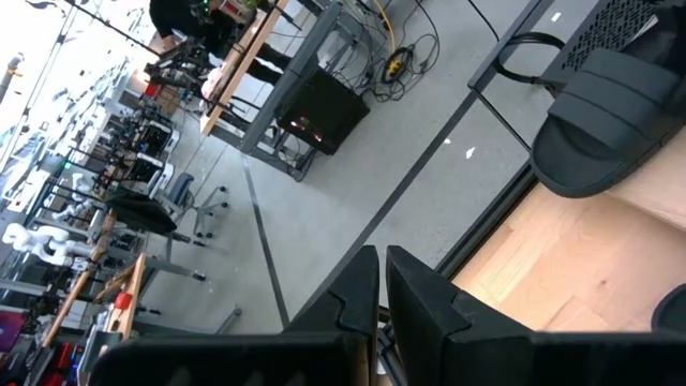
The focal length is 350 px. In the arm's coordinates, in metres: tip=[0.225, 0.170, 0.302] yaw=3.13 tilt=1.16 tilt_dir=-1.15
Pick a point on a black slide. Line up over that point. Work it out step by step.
Black slide: at (608, 127)
Spot straight below the gripper: (615, 378)
Gap right in the image ≈ 0.085 m (measured in the arm's xy plane; from this camera angle, the point appears left of the landing spot)
Gap up in the image ≈ 0.173 m
Image right, in the arm's axes = (cos(yaw), sin(yaw)) = (cos(3.13), sin(3.13)) = (-1.000, 0.012)
Image up, in the arm's axes = (-sin(yaw), cos(yaw)) = (-0.012, -1.000)
Move = gap right * image right + gap up * image up = 0.085 * (-1.000, 0.012) + 0.173 * (-0.012, -1.000) = (-0.087, -0.172) m
Target = tip + move = (0.225, 0.170) + (-0.087, -0.172) = (0.138, -0.002) m
Length of the move = sqrt((-0.087)^2 + (-0.172)^2) = 0.193 m
Lined up already (within 0.02 m)? 0.193 >= 0.02, so no
